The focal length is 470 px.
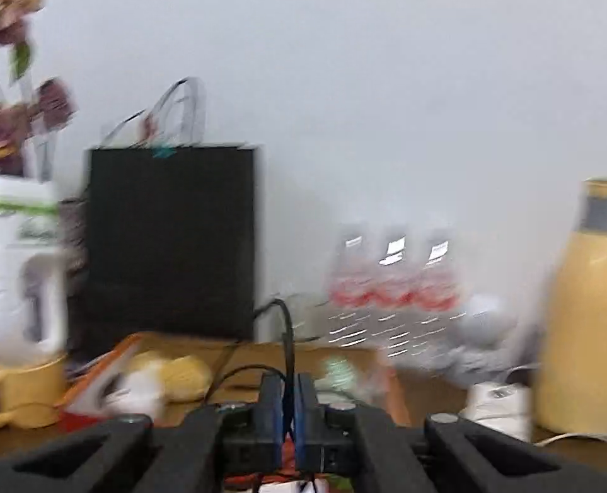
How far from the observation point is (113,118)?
0.71 meters

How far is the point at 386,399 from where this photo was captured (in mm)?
489

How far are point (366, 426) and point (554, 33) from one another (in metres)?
0.74

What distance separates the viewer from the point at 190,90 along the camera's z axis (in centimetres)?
68.7

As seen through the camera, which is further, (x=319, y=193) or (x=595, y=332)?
(x=319, y=193)

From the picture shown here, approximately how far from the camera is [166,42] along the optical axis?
68.1 centimetres

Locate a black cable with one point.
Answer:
(287,322)

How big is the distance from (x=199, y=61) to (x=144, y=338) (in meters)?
0.42

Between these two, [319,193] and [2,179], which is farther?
[319,193]

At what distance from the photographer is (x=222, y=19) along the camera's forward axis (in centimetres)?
66.5

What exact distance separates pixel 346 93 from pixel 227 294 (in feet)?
1.10

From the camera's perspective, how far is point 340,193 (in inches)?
27.14

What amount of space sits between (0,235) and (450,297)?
23.07 inches

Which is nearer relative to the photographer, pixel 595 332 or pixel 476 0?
pixel 595 332

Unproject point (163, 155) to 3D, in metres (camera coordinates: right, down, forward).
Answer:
(-0.190, -0.126, 0.614)

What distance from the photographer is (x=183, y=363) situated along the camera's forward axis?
0.55 metres

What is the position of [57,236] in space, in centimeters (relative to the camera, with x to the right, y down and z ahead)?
(-29.3, -1.5, 50.6)

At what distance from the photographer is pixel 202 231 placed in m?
0.61
